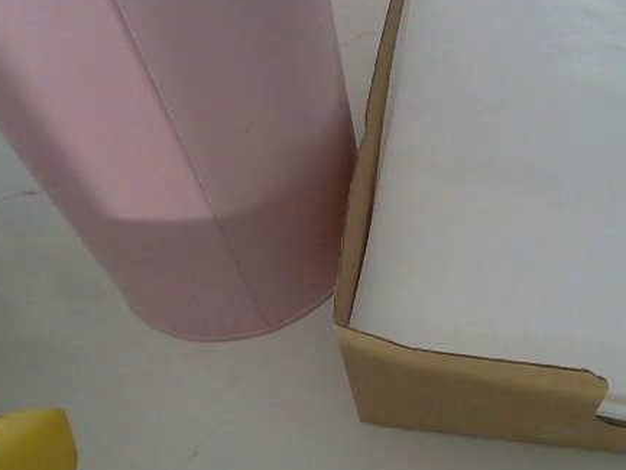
Checking: how far is the brown cardboard tray @ x=466, y=389 from the pink canister @ x=178, y=107? Answer in a sentence.
The vector from the brown cardboard tray @ x=466, y=389 to the pink canister @ x=178, y=107 has a length of 9.5 cm.
Checking: how far is point x=156, y=337 from point x=354, y=340? Answer in a sentence.
The vector from point x=156, y=337 to point x=354, y=340 has a length of 10.3 cm.
Checking: how far is point x=67, y=330 from point x=152, y=375? Answer in a sentence.
The vector from point x=67, y=330 to point x=152, y=375 has a length of 4.4 cm.
Checking: how far is point x=243, y=62 from point x=558, y=39? Answer in a sentence.
The vector from point x=243, y=62 to point x=558, y=39 has a length of 13.5 cm.
Does the camera see point x=67, y=330 at a greater distance than the pink canister @ x=178, y=107? (Y/N)
Y.
Is the brown cardboard tray @ x=466, y=389 at less than 30 cm from the camera? (Y/N)
Y.
